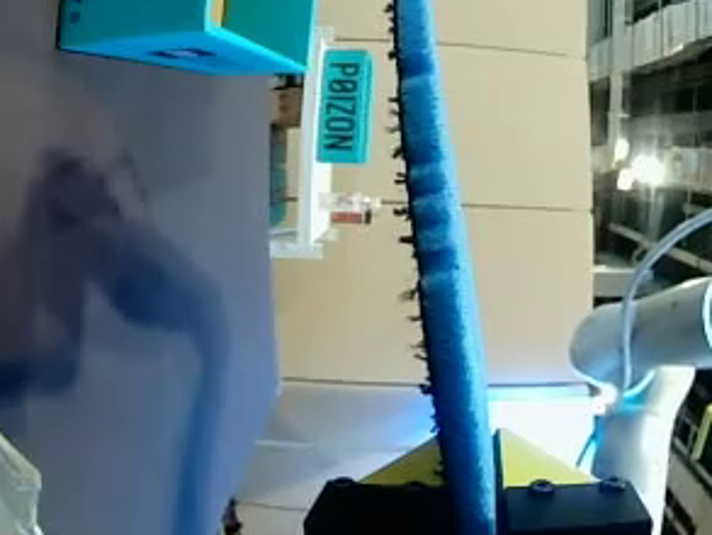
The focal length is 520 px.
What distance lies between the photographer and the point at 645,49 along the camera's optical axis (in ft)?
19.50

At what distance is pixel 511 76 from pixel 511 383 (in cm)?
145.4

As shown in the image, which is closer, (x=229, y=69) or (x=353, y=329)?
(x=229, y=69)

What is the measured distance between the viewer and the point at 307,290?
229.1 cm

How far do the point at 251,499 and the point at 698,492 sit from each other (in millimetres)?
5429

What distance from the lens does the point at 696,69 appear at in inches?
203.18

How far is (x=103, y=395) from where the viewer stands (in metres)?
0.45

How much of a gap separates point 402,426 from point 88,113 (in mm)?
2105

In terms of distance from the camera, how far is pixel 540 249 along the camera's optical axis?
2.23 m

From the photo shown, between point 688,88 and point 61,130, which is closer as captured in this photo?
point 61,130

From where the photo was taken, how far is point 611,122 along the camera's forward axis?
673.3cm

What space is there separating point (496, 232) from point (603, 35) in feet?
20.84

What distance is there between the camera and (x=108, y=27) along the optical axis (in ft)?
1.08

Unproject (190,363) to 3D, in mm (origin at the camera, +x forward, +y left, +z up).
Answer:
(669, 229, -129)

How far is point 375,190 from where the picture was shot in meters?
2.26

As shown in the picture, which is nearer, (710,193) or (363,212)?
(363,212)

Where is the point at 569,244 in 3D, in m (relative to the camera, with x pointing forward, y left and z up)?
(2.215, -0.977, 0.102)

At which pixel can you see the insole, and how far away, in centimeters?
[443, 295], 7.3 centimeters
